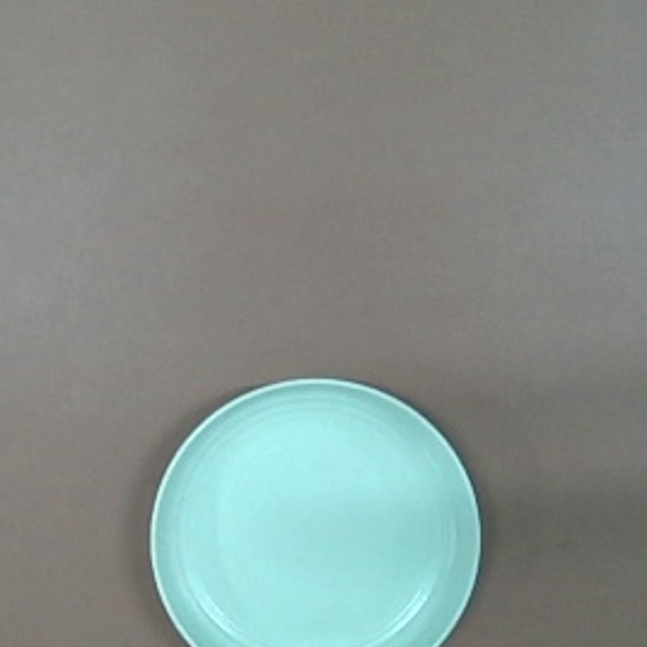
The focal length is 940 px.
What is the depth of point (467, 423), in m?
0.585
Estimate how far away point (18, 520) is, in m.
0.596
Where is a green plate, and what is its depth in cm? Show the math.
Position in the image: (317, 541)
Endpoints: (150, 540), (481, 540)
Size in pixels = 481 - 150 = 331 px
True size: about 20.0 cm
Distance from the camera = focal length * true size / size in pixels = 940 * 20.0 / 331 = 56.8 cm
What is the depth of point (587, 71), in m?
0.566
